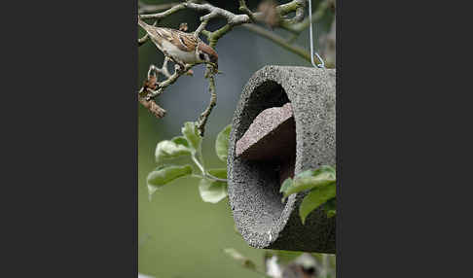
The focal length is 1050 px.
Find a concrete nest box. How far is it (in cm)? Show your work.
Pixel: (280, 154)
Edges: (274, 247), (288, 66)
Size in the image = √((288 − 274)² + (247 − 66)²) = 182 px
Actual size ≈ 24.9 cm
Depth = focal length × actual size / size in the image = 1050 × 24.9 / 182 = 143.7 cm
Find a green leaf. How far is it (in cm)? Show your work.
Pixel: (311, 180)
Edges: (284, 191), (334, 171)
Size in the image = √((334 − 284)² + (191 − 171)²) = 54 px
Actual size ≈ 6.5 cm
Depth = focal length × actual size / size in the image = 1050 × 6.5 / 54 = 126.4 cm
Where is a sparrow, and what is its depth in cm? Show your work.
Pixel: (181, 46)
Edges: (138, 23), (217, 62)
Size in the image = √((217 − 138)² + (62 − 23)²) = 88 px
Actual size ≈ 12.5 cm
Depth = focal length × actual size / size in the image = 1050 × 12.5 / 88 = 149.1 cm
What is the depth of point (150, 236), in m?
1.768
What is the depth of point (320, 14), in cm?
145.1
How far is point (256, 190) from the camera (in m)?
1.520
